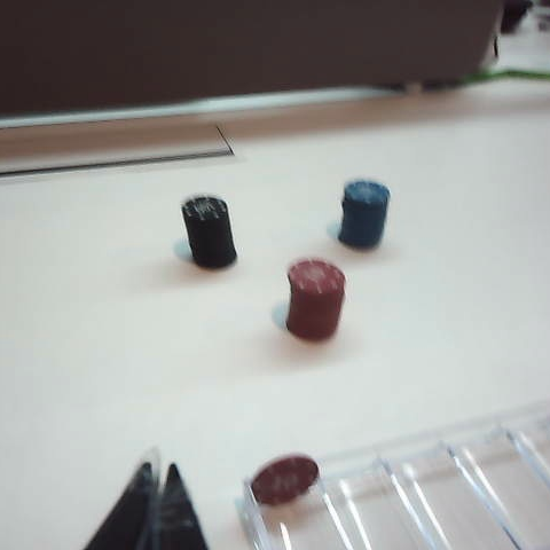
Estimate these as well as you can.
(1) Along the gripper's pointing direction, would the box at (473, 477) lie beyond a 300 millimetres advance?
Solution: No.
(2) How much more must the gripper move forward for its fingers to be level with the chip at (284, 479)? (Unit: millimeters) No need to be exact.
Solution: 124 millimetres.
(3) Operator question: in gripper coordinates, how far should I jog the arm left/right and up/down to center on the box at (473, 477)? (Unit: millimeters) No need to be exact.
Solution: 161 millimetres to the right, then 169 millimetres down.
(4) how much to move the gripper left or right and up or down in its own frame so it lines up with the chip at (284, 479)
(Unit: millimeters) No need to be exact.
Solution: 48 millimetres to the right, then 147 millimetres down.
